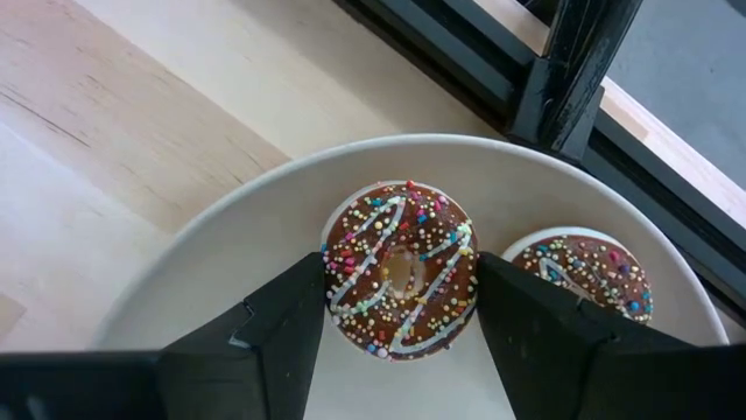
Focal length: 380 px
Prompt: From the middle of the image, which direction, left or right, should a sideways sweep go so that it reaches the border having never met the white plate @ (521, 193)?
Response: left

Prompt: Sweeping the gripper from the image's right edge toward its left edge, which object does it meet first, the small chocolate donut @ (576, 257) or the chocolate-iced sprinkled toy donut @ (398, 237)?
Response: the small chocolate donut

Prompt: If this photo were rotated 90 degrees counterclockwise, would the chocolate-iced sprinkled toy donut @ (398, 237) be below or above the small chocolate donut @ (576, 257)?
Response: below

